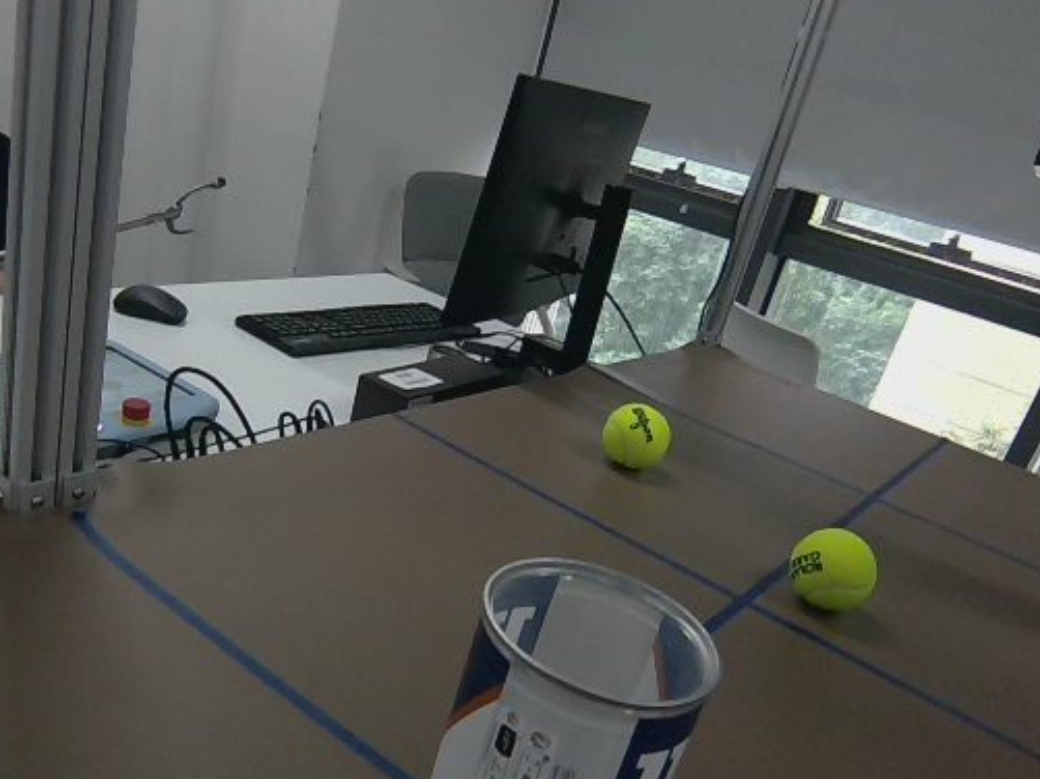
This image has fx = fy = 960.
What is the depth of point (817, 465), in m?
1.158
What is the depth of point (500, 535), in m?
0.810
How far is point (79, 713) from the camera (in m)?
0.515
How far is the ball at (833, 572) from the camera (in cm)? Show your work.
Physical span ~ 6.9 cm
Edges: (833, 529), (833, 610)
Apparent span = 610 - 529 = 81 px
Depth = focal length * physical span / apparent span = 960 * 6.9 / 81 = 81.8 cm
